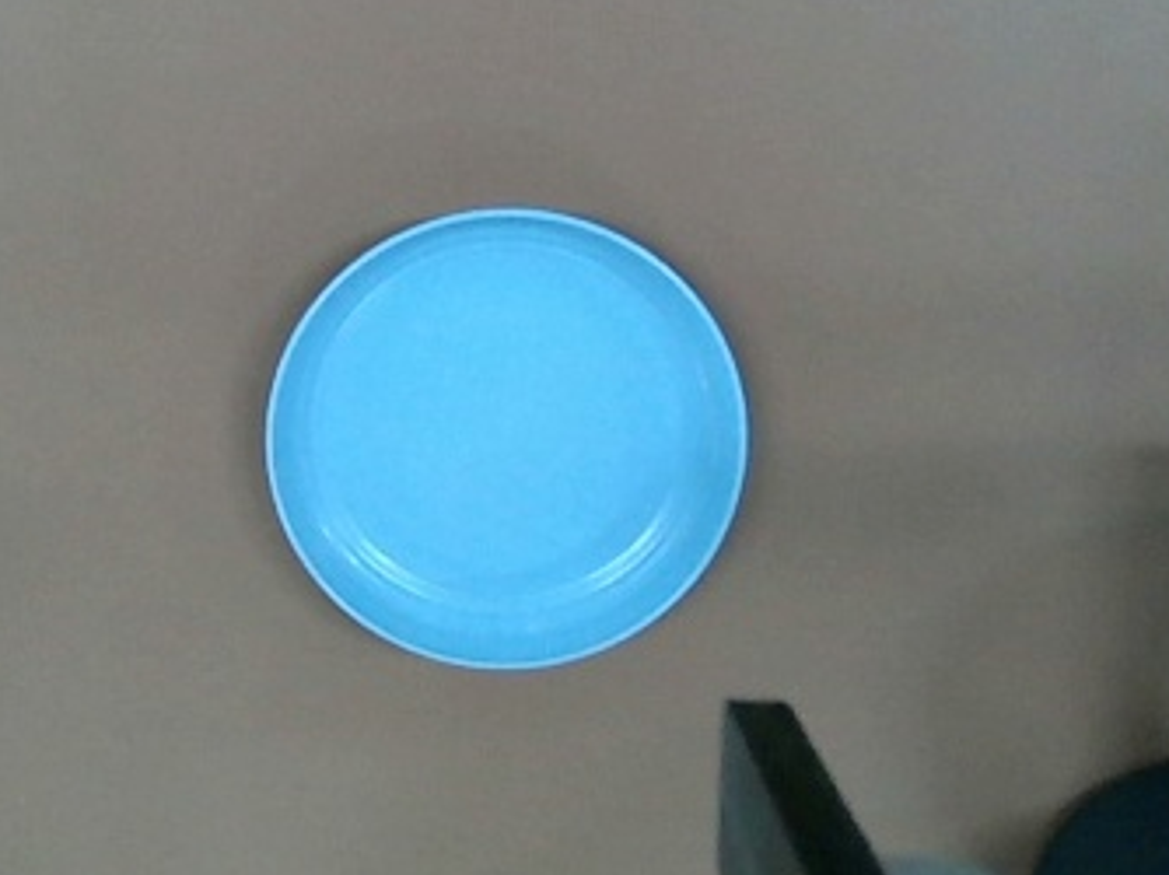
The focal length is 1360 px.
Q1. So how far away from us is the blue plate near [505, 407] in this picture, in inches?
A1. 22.6 in.

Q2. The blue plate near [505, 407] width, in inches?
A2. 7.9 in.

